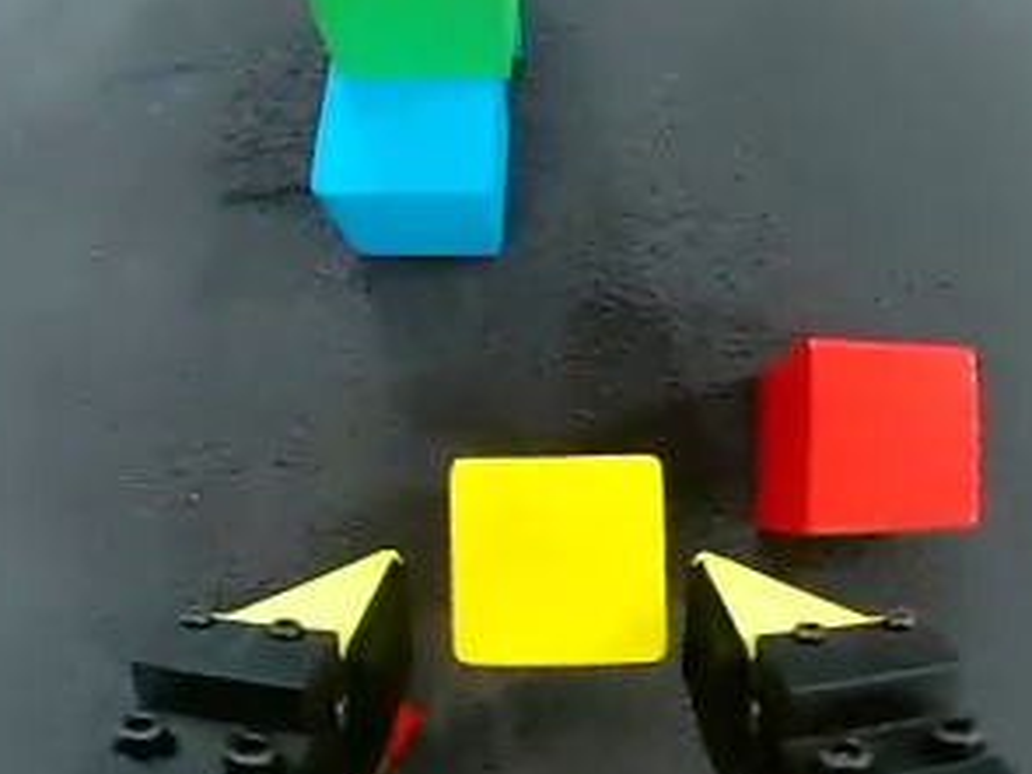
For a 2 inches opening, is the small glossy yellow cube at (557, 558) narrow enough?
Yep
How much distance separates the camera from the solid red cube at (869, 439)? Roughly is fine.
About 4 inches
